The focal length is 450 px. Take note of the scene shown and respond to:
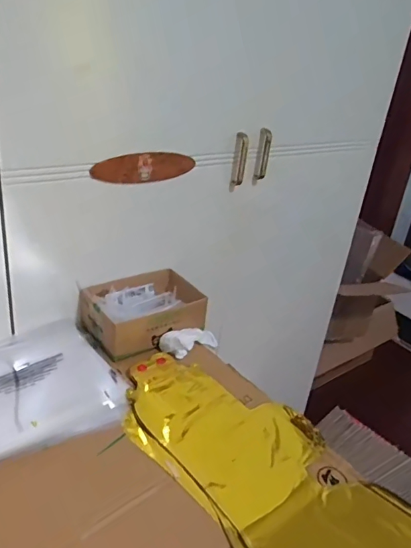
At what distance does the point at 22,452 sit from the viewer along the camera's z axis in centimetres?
55.3

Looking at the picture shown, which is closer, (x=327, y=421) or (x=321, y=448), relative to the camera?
(x=321, y=448)

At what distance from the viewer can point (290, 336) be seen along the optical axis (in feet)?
5.071

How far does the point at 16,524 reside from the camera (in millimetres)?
485

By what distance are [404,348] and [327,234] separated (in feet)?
3.664

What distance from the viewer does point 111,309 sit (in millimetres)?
792

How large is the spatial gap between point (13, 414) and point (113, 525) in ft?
0.653

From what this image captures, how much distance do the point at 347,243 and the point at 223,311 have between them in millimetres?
541

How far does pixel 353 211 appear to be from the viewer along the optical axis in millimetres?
1203

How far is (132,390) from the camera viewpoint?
0.650 metres

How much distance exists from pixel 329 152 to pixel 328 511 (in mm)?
829

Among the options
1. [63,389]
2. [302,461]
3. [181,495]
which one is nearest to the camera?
[181,495]

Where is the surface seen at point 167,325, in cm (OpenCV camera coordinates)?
(-6.4, 8.6, 76.2)

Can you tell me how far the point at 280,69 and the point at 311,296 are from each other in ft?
2.226

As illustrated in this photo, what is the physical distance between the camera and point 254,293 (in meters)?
1.543

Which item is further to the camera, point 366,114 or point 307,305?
point 307,305

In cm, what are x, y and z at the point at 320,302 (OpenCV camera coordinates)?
(36.1, 8.8, 141.3)

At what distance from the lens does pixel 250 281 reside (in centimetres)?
153.4

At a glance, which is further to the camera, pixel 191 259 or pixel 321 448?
pixel 191 259

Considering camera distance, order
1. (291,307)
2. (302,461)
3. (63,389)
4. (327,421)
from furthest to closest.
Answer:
1. (291,307)
2. (327,421)
3. (63,389)
4. (302,461)

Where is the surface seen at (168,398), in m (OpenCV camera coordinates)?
(-0.053, 0.175, 0.647)

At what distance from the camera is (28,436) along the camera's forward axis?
570mm
